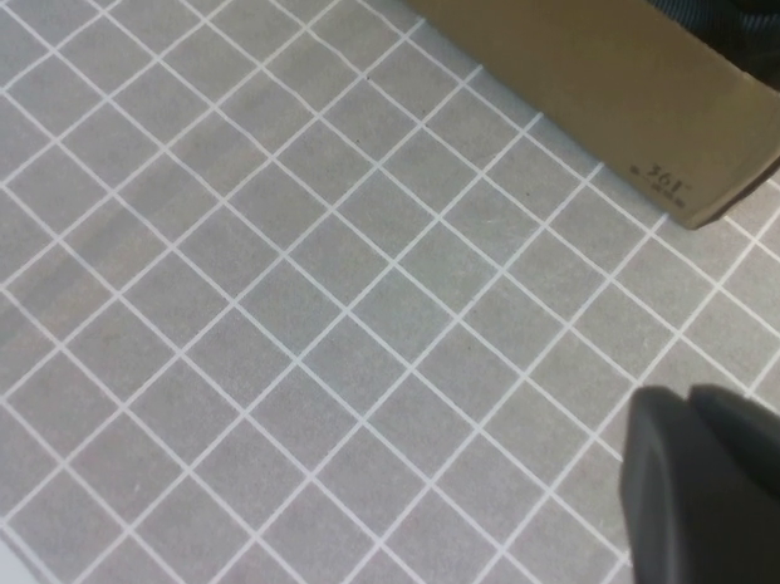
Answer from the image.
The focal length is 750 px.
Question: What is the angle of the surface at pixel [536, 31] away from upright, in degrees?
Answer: 0°

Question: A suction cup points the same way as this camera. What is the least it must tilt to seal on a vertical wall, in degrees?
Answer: 71°

